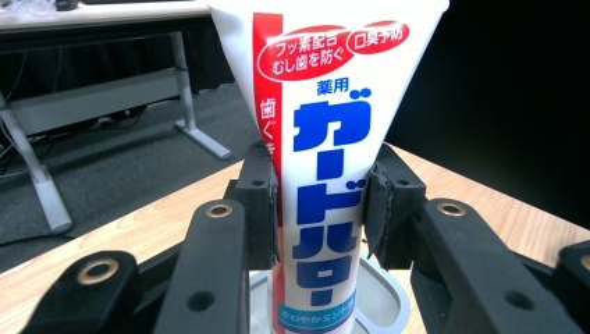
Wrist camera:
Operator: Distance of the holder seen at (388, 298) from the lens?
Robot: The holder seen at (388, 298) sits about 29.7 centimeters away.
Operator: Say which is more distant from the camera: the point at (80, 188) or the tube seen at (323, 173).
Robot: I'd go with the point at (80, 188).
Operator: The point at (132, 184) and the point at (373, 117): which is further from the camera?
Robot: The point at (132, 184) is deeper.
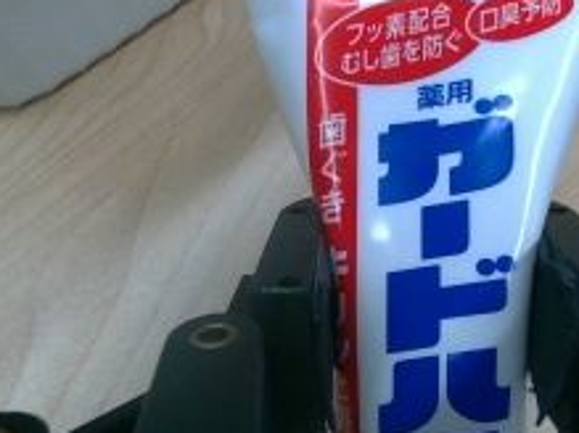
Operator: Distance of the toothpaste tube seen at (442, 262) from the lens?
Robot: The toothpaste tube seen at (442, 262) sits about 8.5 centimeters away.
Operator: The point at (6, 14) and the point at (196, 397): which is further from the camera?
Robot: The point at (6, 14) is deeper.
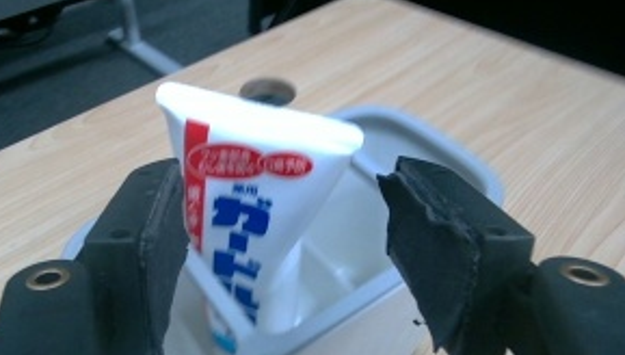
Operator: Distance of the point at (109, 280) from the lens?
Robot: The point at (109, 280) sits about 7.4 centimeters away.
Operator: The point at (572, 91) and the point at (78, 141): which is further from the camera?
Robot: The point at (572, 91) is deeper.
